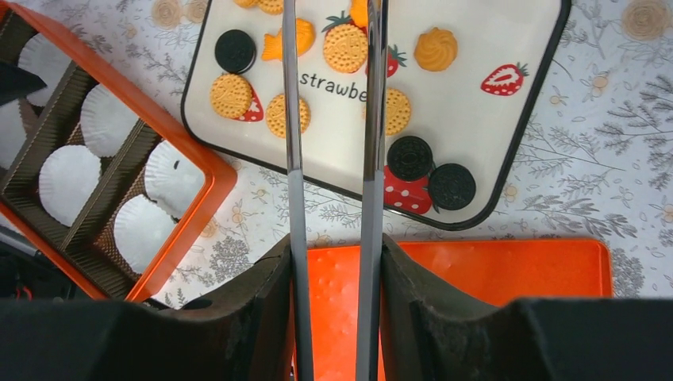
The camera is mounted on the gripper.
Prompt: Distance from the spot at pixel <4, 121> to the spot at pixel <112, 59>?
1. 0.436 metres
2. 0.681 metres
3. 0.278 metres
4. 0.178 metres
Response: 4.

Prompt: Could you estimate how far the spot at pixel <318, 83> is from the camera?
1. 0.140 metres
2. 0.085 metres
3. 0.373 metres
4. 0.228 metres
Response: 3.

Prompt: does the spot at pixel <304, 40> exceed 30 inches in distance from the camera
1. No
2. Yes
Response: 1.

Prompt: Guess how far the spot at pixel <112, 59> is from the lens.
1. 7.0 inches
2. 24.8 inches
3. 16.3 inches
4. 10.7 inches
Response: 3.

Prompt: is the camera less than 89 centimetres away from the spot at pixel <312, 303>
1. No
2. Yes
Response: 2.

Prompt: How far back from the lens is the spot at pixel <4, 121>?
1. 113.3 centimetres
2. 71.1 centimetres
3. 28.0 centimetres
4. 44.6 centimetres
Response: 4.

